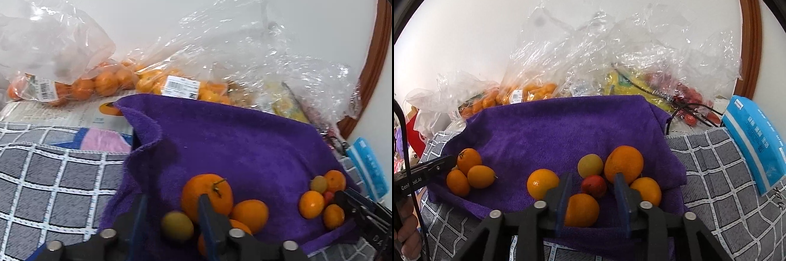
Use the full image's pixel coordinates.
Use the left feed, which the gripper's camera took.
Q1. Of the yellow-green fruit at (177, 226) and the purple towel at (234, 148), which has the smaller depth?
A1. the yellow-green fruit

Q2. how far is it the grey checked cloth at (26, 178) to the yellow-green fruit at (177, 226)
A2. 154mm

Q3. What's the camera depth reading for the grey checked cloth at (26, 178)?
A3. 139mm

Q4. check: width of the yellow-green fruit at (177, 226) < 10mm?
A4. no

